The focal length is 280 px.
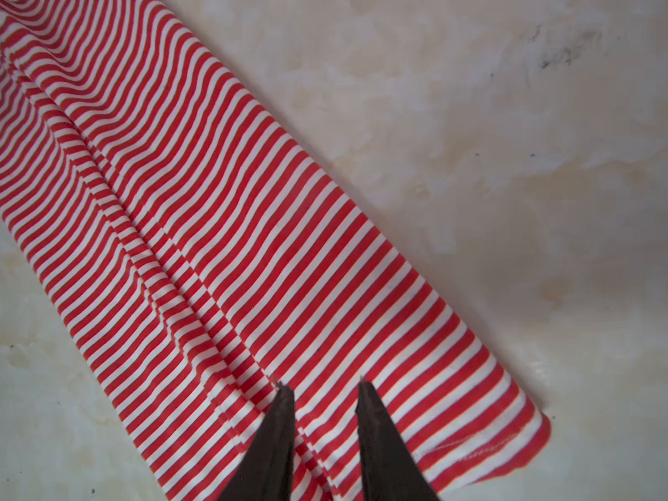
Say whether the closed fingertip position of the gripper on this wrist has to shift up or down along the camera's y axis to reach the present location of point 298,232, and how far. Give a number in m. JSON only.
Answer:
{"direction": "up", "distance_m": 0.057}

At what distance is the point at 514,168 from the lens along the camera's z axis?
140 millimetres

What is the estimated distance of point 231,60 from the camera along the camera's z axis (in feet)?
0.556

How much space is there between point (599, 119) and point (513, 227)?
2.30 inches

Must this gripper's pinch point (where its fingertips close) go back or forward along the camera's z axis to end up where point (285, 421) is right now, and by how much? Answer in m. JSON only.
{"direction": "back", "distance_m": 0.018}

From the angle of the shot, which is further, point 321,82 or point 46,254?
point 46,254

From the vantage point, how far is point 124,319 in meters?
0.189

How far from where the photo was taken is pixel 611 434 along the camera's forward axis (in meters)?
0.137

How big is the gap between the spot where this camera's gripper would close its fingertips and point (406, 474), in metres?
0.040

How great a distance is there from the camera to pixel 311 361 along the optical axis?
16.0 centimetres

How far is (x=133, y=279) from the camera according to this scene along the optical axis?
0.185m

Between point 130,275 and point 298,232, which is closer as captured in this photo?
point 298,232

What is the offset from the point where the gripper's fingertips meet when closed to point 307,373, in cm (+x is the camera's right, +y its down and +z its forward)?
(-1.1, 1.8, 6.5)

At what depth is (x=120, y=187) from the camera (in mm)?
192

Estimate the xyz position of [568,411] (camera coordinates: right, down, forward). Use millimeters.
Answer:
(112, 72, 141)

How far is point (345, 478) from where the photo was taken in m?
0.160

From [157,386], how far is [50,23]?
0.265 metres

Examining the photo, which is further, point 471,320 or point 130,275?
point 130,275

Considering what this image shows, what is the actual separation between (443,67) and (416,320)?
123 mm

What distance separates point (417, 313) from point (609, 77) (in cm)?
13.5

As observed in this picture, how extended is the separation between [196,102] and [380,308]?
0.537 feet

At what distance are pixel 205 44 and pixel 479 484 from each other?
285 mm

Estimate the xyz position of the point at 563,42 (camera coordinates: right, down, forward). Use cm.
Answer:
(10.9, -9.2, 13.3)

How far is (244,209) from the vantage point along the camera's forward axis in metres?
0.168

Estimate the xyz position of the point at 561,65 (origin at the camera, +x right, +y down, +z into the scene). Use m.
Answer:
(0.108, -0.082, 0.134)
